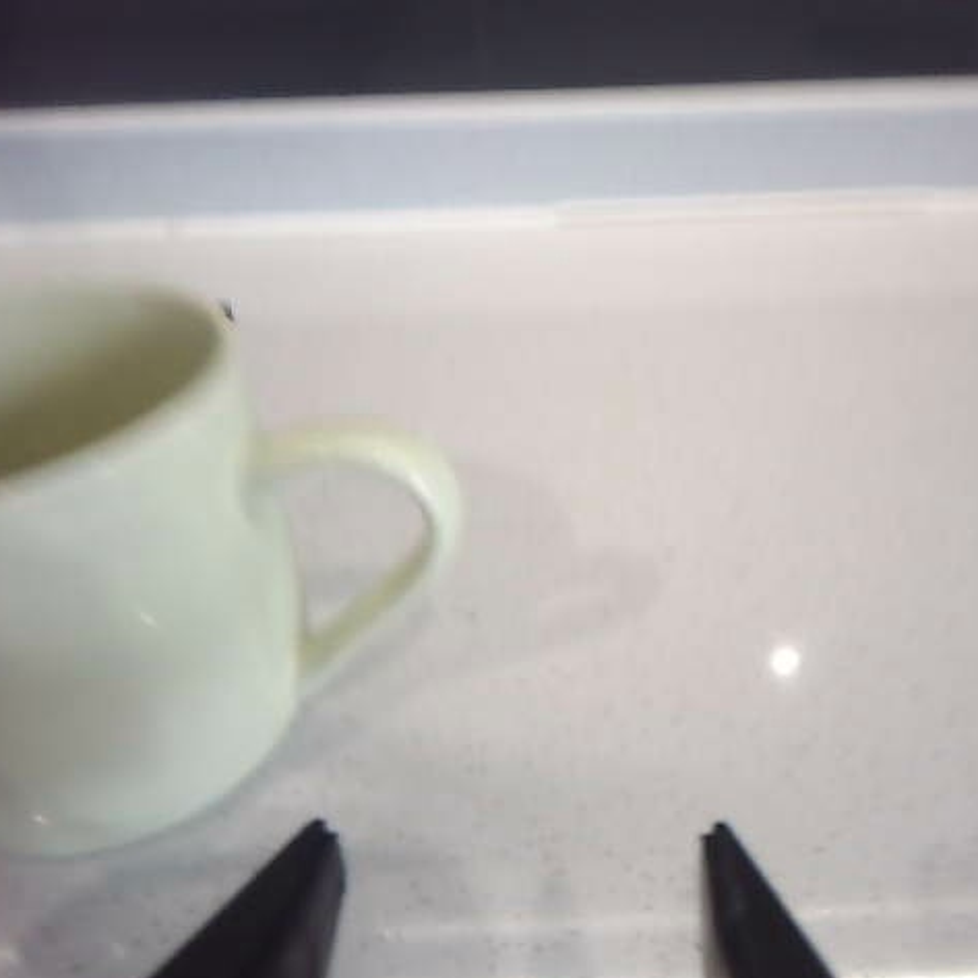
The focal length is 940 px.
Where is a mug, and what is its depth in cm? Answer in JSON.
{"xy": [98, 579], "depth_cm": 14.9}
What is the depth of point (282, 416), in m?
0.32
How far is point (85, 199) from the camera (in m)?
0.47
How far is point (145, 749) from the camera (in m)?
0.17
